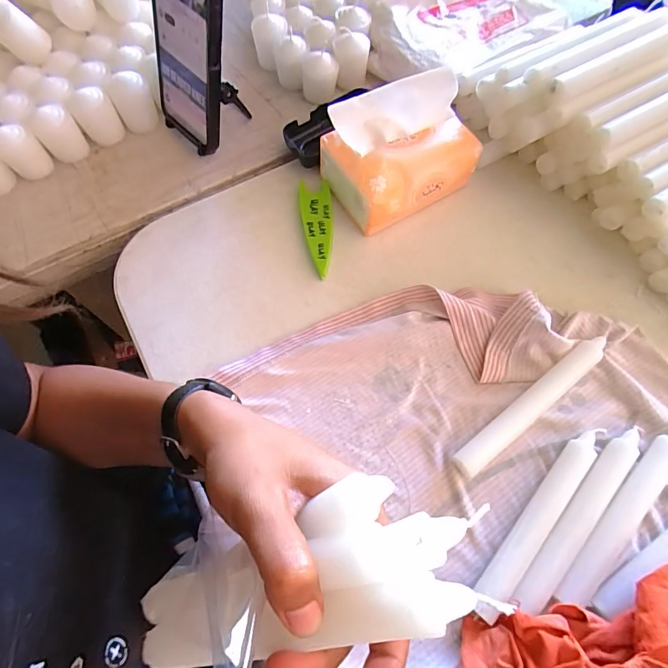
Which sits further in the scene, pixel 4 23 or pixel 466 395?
pixel 4 23

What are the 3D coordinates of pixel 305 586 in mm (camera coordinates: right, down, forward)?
(-10, 88, 141)

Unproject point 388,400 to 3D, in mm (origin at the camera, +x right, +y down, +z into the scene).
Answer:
(44, 54, 329)

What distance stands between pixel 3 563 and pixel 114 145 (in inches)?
15.64

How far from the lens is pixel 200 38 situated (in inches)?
13.19

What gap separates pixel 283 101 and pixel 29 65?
256 millimetres

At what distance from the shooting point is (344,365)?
338 millimetres

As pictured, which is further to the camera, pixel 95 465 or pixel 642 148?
pixel 642 148

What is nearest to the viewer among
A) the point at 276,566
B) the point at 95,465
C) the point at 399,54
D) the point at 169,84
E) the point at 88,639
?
the point at 276,566

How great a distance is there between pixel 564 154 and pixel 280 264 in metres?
0.282

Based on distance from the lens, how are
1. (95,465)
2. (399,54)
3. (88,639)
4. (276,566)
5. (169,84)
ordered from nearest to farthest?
(276,566) < (88,639) < (95,465) < (169,84) < (399,54)

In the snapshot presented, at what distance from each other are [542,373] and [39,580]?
14.16 inches

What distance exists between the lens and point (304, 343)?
0.341 m

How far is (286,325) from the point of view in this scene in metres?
0.355

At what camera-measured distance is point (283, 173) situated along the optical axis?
1.373 feet

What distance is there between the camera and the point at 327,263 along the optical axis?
0.368 m

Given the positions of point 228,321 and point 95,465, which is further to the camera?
point 228,321

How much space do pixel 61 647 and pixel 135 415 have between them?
0.422 feet

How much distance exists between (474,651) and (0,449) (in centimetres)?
31.5

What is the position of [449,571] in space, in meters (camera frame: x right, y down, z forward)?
(0.081, 0.167, 0.284)

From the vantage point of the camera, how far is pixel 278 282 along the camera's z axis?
37.3 centimetres

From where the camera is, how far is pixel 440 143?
37.6 cm

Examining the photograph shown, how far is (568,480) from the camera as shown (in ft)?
0.969
